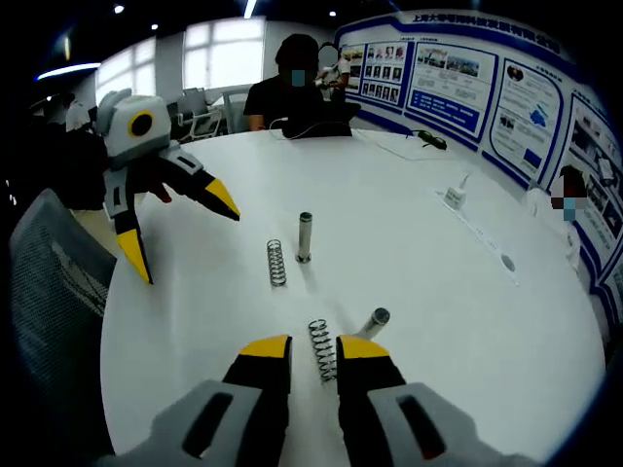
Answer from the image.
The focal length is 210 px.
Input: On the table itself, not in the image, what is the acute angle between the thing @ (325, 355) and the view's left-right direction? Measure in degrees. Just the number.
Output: 78
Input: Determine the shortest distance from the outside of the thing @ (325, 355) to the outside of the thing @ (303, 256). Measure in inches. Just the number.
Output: 2.6
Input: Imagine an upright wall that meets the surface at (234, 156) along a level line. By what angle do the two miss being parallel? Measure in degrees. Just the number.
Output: 90
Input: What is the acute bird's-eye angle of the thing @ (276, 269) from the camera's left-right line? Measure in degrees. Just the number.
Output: 77
